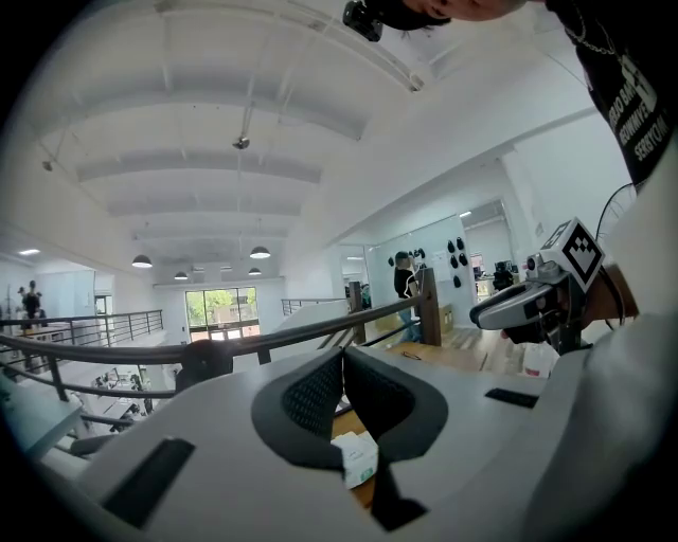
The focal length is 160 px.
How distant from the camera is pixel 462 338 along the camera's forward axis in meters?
2.313

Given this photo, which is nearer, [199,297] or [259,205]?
[259,205]

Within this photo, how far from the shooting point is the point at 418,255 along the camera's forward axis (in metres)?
3.623

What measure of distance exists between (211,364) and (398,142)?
263.7cm

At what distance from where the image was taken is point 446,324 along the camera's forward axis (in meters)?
2.801

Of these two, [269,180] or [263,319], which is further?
[263,319]

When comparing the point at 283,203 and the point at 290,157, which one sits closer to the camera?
the point at 290,157

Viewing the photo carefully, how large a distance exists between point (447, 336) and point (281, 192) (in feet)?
15.840

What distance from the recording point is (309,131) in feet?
6.961

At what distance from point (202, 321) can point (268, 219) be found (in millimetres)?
4487

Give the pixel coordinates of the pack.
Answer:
(359, 458)

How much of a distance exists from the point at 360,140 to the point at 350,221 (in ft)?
4.630

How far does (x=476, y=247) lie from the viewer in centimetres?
503.7

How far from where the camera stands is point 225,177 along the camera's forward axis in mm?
2605

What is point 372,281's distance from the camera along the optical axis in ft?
14.576

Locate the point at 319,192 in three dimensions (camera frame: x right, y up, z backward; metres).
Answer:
(-0.491, 1.778, -3.430)

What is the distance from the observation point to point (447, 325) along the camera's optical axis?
2.814m

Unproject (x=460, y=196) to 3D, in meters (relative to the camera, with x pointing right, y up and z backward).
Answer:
(1.948, 1.200, -2.122)
